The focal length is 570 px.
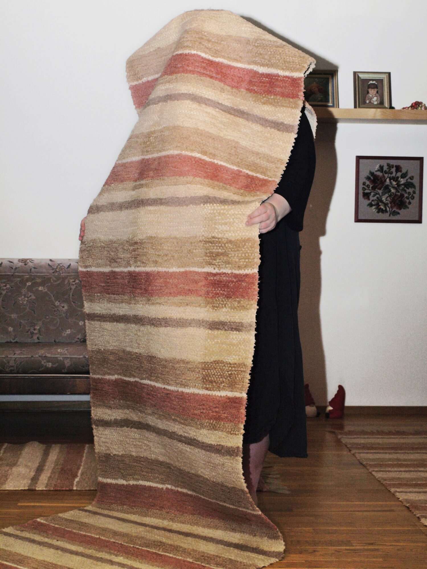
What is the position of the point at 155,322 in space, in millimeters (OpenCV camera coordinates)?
(-170, 112, 1680)

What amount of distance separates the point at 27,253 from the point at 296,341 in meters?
2.06

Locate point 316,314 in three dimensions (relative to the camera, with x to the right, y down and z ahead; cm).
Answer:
(62, 18, 344)

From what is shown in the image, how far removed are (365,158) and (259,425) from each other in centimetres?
226

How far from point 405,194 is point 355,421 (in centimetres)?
139

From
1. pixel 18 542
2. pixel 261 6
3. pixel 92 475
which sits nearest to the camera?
pixel 18 542

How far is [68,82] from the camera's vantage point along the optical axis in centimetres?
321

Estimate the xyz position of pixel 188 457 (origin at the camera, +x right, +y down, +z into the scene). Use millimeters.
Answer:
(-71, 496, 1637)

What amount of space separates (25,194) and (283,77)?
201cm

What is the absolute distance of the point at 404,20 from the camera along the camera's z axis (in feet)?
11.0

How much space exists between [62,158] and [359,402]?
2.26 meters

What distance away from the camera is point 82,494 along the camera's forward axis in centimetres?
199

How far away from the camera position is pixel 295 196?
5.49ft

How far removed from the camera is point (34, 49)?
3.18 metres

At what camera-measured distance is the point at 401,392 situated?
11.4ft

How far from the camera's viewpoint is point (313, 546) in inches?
63.4

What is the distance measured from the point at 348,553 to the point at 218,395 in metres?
0.57

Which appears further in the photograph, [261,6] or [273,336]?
[261,6]

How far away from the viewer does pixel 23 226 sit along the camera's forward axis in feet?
10.7

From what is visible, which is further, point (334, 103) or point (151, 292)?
point (334, 103)

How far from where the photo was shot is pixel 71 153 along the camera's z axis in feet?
10.7

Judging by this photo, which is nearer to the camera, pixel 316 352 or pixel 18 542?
pixel 18 542

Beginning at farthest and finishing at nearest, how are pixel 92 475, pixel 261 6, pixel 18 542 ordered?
pixel 261 6
pixel 92 475
pixel 18 542
